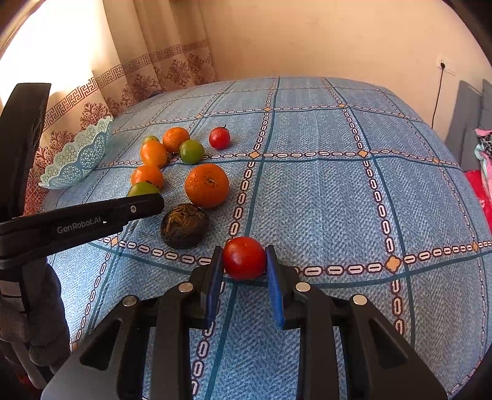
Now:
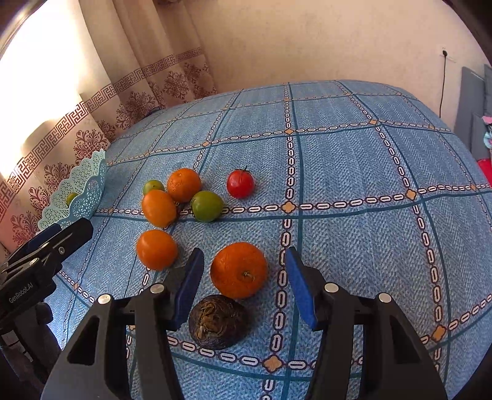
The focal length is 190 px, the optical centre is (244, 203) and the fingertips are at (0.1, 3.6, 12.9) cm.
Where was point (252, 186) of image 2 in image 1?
[228, 140]
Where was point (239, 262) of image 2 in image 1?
[207, 171]
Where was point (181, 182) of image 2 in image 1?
[174, 135]
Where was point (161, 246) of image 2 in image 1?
[151, 173]
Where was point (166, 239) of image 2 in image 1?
[156, 169]
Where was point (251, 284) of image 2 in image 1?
[213, 189]
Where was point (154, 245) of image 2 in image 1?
[146, 172]
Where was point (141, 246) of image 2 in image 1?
[135, 174]
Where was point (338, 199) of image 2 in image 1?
[295, 151]
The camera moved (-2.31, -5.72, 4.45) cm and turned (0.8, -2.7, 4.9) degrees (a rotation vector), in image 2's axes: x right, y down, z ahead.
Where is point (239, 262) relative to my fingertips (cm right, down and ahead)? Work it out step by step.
Match in image 1: (207, 171)
Lens distortion: small
Corrected for the turn = (207, 171) rotated by (-0.8, 2.7, -4.9) degrees = (214, 177)
Disparity in y = 177 - 262 = -85 px
Pixels from centre = 177 - 203 = -26 px
Depth = (focal length * move down - pixels from centre * move ahead) / disparity = (190 * (-5.72) - (-26) * 4.45) / (-85) = (-1086.8 - (-115.7)) / (-85) = -971.1 / (-85) = 11.4 cm
Right of the camera = (x - centre x) * depth / focal length = (239 - 244) * 11.4 / 190 = -0.3 cm
Down from the camera = (y - centre y) * depth / focal length = (262 - 203) * 11.4 / 190 = 3.5 cm
Offset = (right, down, depth) - fingertips = (-0.3, 3.5, 11.4) - (0.1, 3.6, 12.9) = (-0.4, -0.1, -1.5) cm
Between the fingers? yes
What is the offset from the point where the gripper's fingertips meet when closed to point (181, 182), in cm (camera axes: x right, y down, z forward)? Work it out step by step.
Match in image 1: (174, 135)
Lens distortion: too large to triangulate
Depth ~ 19.0 cm
Right of the camera ~ -6.6 cm
Down from the camera ~ -2.2 cm
Offset = (right, down, depth) - fingertips = (-6.6, -2.2, 19.0) - (0.1, 3.6, 12.9) = (-6.7, -5.8, 6.1) cm
Between the fingers? no
